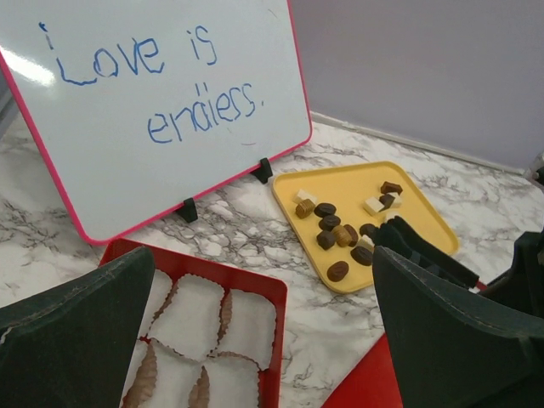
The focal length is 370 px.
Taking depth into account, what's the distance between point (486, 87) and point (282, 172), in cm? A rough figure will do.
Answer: 49 cm
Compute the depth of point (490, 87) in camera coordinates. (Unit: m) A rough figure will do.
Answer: 0.76 m
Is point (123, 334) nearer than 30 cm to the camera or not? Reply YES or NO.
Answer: YES
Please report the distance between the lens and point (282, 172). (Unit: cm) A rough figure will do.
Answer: 61 cm
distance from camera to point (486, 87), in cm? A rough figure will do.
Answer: 76 cm
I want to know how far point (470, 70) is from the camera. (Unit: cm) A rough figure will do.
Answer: 72 cm
